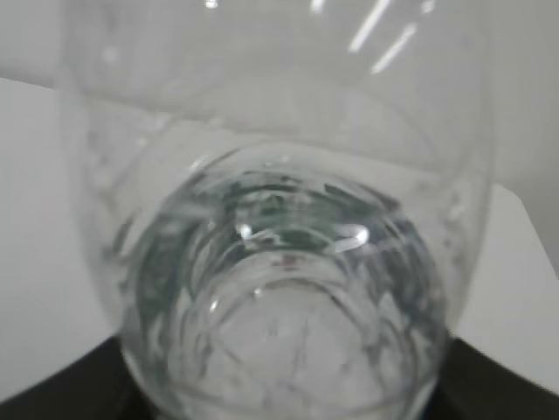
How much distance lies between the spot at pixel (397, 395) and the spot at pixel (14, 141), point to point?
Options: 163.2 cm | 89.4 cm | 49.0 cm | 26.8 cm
49.0 cm

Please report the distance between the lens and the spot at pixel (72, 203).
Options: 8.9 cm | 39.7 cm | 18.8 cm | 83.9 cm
39.7 cm

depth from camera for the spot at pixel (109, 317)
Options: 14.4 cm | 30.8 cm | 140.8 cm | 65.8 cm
30.8 cm

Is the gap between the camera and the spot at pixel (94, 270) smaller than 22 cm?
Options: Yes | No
No

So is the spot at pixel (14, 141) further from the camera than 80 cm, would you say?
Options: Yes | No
No

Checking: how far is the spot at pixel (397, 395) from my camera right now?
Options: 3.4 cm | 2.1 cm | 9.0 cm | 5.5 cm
9.0 cm

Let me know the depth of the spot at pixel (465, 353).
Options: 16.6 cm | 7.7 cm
7.7 cm

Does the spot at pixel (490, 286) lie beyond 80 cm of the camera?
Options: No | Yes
No

